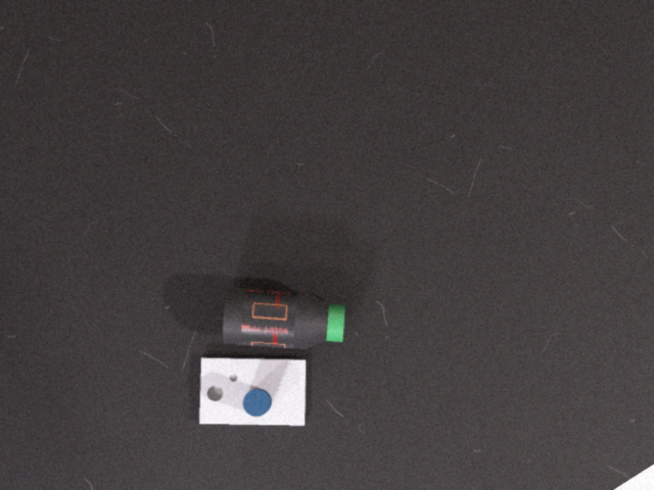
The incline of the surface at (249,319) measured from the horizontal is 7 deg.
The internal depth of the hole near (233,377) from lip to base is 0.003 meters.
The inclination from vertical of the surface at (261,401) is 90 deg.
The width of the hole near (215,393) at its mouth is 0.013 meters.
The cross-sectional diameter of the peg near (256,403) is 0.022 meters.
